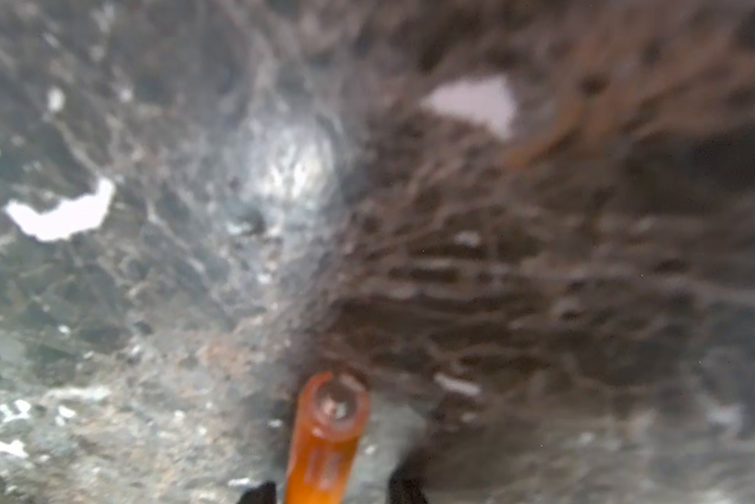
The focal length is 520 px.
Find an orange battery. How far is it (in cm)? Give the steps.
Location: (331, 419)
Edge pixels: (290, 459), (351, 471)
Apparent size = sqrt((351 - 290)**2 + (471 - 459)**2) = 62 px
Physical size ~ 1.0 cm
Distance = focal length * physical size / apparent size = 520 * 1.0 / 62 = 8.4 cm
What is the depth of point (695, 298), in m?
0.055
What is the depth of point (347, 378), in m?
0.079
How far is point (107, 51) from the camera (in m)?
0.056
